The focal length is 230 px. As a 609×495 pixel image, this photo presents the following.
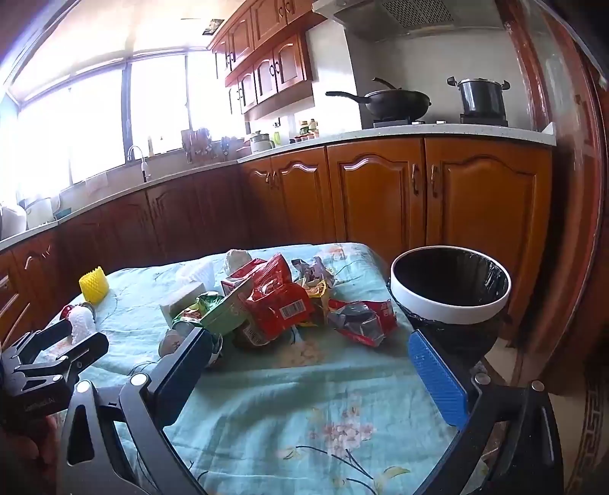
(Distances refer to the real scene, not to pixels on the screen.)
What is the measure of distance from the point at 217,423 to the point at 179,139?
2.276 meters

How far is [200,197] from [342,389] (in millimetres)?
1542

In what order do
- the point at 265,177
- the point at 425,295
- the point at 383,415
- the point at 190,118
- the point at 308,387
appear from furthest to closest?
1. the point at 190,118
2. the point at 265,177
3. the point at 425,295
4. the point at 308,387
5. the point at 383,415

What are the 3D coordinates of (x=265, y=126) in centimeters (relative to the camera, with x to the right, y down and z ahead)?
(-42.6, -131.6, 199.7)

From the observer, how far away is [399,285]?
300mm

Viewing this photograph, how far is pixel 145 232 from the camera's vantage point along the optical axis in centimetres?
121.8

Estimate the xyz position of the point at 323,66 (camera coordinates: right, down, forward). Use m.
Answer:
(0.086, -1.175, 1.055)

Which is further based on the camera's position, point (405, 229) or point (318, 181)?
point (318, 181)

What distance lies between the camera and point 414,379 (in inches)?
7.20

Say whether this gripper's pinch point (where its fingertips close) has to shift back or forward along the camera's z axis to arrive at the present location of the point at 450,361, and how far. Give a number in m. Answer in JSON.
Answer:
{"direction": "back", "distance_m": 0.057}

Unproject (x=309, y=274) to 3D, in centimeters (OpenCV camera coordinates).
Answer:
(0.0, 2.0, 34.1)

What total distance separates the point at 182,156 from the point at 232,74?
2.971 ft

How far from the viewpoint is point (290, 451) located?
13.8 centimetres

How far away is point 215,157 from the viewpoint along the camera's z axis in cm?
175.8

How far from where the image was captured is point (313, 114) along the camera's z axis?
60.89 inches

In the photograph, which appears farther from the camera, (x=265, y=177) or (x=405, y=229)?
(x=265, y=177)

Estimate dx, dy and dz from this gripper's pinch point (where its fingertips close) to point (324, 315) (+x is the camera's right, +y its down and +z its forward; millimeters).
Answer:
(16, 28, 141)

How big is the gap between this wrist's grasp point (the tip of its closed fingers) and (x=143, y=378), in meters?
0.092

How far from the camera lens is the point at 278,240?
4.886 feet

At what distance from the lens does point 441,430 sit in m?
0.129

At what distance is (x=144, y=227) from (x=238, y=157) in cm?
108.1

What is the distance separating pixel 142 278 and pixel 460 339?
26.76 inches

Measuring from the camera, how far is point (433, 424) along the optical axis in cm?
13.7

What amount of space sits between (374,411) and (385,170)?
0.804m

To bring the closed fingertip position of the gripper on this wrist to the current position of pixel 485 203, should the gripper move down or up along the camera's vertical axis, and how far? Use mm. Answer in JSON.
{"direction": "up", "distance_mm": 212}

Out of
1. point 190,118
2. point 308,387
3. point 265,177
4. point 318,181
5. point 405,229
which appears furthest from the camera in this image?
point 190,118

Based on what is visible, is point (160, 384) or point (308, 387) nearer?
point (160, 384)
